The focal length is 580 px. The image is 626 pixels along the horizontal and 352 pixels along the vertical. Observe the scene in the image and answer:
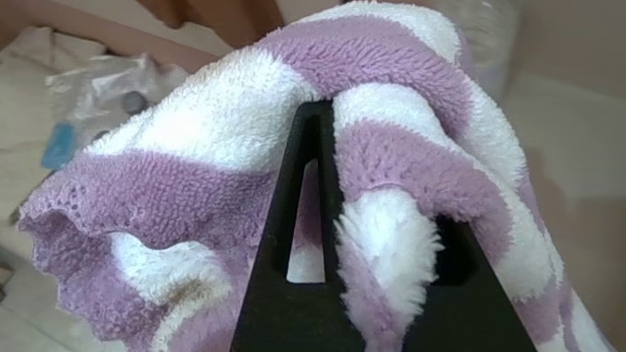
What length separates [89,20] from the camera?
998 mm

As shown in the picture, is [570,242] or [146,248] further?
[570,242]

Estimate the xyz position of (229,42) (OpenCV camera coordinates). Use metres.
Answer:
(-0.102, -0.163, 0.689)

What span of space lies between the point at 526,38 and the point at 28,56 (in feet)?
3.261

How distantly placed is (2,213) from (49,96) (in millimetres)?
235

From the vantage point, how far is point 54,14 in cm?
104.3

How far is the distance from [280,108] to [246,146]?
0.036 feet

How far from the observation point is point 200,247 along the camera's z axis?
13.4 centimetres

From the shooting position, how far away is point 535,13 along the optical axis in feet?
1.467

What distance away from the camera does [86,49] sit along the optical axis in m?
1.113

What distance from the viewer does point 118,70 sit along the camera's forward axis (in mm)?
1031

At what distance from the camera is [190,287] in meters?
0.134

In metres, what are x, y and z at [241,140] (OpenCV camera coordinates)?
(-0.015, -0.008, 0.123)

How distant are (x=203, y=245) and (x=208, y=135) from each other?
2.7 cm

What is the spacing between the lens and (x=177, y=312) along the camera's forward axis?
0.135 metres

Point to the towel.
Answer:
[386, 165]
